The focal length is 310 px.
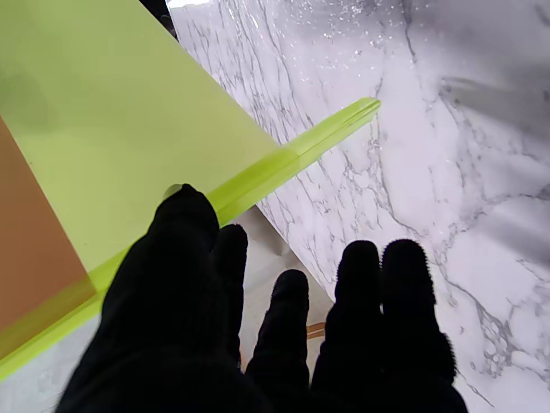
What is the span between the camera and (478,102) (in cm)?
16.3

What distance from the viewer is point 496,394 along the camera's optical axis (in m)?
0.234

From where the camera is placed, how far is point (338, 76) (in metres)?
0.259

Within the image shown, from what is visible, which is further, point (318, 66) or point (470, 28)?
point (318, 66)

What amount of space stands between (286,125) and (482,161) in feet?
0.829

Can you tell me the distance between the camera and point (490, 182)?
0.570 ft

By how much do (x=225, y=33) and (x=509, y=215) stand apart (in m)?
0.435

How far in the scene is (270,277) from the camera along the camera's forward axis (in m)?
0.688

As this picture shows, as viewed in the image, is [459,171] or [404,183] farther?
[404,183]

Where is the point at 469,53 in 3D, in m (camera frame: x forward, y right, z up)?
(0.157, 0.095, 0.074)

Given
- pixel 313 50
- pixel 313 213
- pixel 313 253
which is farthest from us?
pixel 313 253

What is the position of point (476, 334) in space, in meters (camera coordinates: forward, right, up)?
(0.229, 0.148, -0.094)

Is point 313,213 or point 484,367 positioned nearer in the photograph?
point 484,367

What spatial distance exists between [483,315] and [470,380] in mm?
81

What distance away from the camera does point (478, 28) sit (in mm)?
149

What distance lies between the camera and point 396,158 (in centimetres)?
23.4

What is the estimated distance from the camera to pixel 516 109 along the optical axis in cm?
14.8

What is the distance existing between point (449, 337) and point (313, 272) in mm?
287

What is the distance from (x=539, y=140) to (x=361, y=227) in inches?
7.49

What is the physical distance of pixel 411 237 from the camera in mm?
256

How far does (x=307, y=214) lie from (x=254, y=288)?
1.009 feet

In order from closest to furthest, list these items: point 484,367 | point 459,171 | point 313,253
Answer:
point 459,171 → point 484,367 → point 313,253

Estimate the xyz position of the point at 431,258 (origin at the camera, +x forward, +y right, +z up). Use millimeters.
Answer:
(243, 120, -40)
